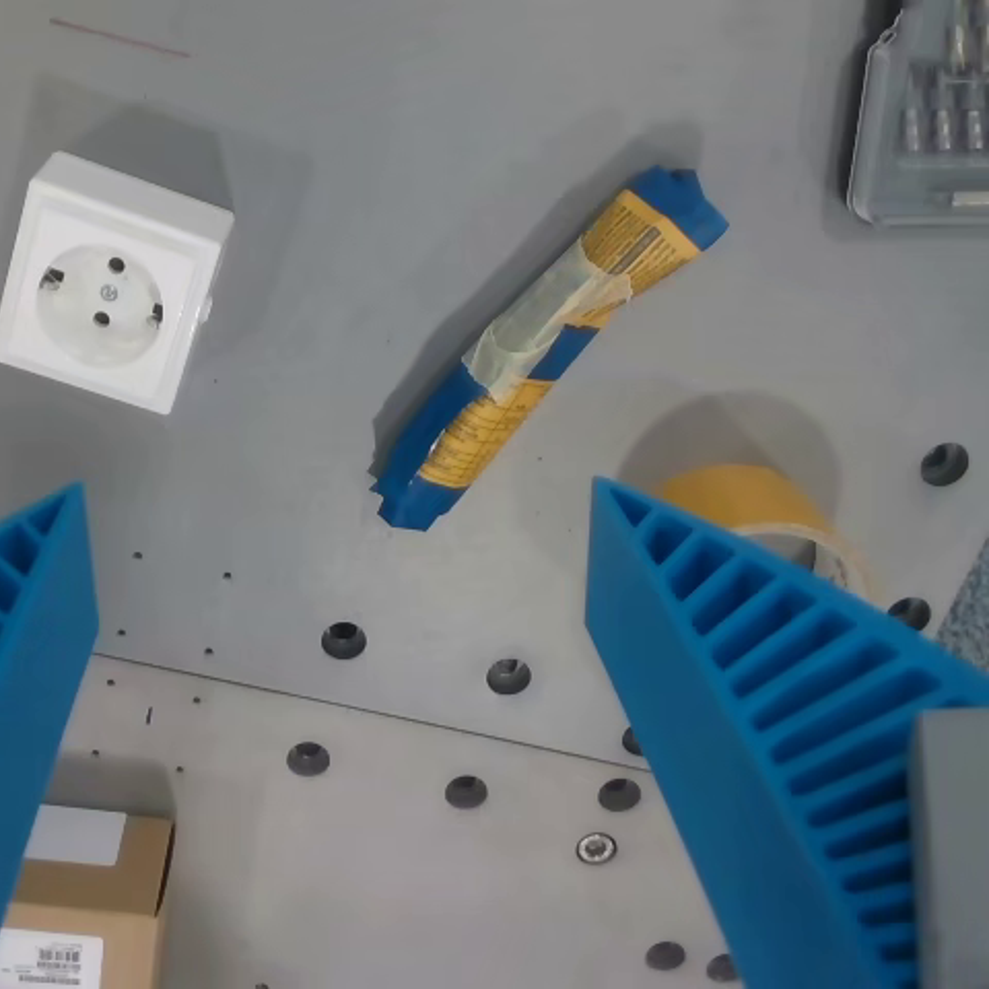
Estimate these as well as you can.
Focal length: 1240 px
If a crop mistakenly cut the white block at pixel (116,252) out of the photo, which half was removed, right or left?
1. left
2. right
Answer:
1
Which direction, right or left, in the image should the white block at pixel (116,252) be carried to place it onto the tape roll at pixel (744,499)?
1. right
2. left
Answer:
1
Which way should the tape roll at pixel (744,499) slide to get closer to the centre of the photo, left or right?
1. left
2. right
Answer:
1
